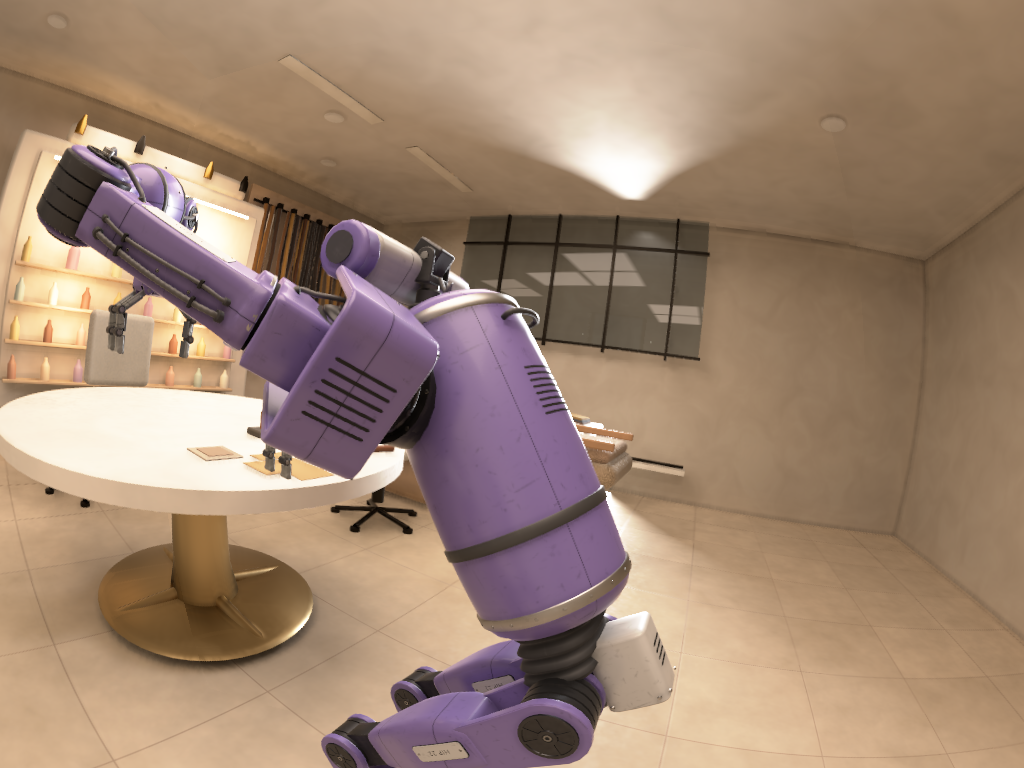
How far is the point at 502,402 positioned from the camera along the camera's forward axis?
1.670ft

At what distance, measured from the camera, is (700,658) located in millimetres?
1634

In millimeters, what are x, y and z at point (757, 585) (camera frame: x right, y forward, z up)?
(1613, 2443, -1324)

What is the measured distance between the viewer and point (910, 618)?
1745 millimetres

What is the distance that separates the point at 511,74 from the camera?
248.5 cm

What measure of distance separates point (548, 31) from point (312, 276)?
13.123 ft

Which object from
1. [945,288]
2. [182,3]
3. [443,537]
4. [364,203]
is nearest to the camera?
[443,537]

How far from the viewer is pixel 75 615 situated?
3.156 feet

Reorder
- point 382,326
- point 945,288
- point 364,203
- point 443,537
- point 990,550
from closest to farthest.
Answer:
point 382,326, point 443,537, point 990,550, point 945,288, point 364,203

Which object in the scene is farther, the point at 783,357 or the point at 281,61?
the point at 783,357

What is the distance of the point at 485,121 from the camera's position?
10.371 feet

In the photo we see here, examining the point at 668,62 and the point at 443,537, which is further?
the point at 668,62

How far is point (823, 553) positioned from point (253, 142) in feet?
21.75

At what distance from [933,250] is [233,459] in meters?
5.85

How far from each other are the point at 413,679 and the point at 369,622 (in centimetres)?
108.4

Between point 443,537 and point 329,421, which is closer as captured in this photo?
point 329,421

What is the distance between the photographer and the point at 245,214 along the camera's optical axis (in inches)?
153.32

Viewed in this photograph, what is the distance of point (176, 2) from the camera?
1.45 metres

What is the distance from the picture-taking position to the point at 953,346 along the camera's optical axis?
9.210 feet

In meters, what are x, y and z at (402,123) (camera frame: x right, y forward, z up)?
(-0.924, 3.280, 2.199)

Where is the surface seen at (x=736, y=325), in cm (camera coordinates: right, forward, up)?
(240.3, 437.5, 62.6)

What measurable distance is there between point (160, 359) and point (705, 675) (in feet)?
15.45

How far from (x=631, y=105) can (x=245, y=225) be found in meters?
3.84
